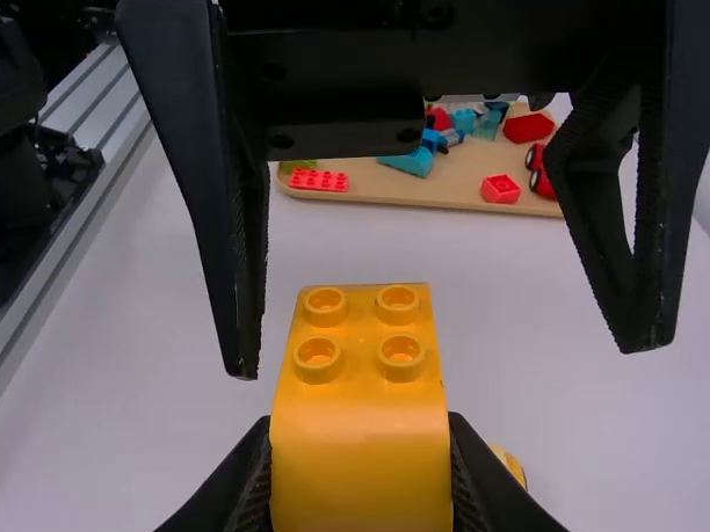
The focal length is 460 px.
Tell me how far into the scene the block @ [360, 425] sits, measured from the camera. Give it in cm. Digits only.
7.8
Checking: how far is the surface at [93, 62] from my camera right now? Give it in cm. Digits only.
61.4
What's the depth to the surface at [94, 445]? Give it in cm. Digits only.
30.3
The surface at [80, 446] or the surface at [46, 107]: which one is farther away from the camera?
surface at [46, 107]
